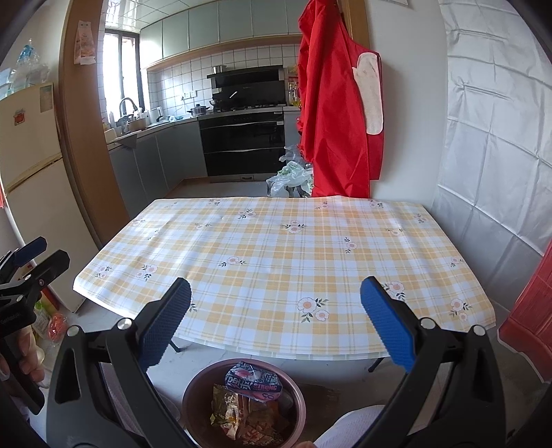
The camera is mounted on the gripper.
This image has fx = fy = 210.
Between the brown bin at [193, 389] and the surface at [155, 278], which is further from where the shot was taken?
the surface at [155, 278]
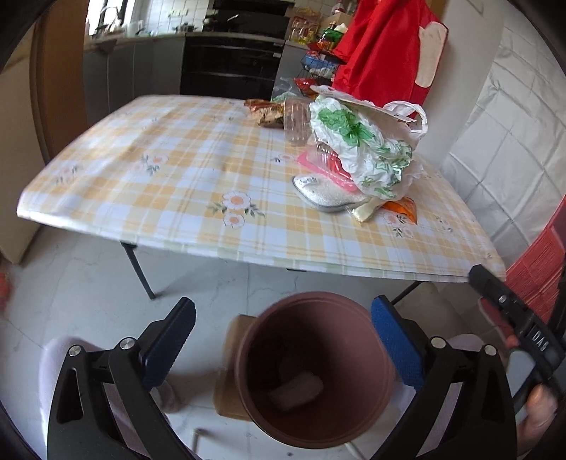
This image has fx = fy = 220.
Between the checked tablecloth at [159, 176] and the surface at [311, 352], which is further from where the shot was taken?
the surface at [311, 352]
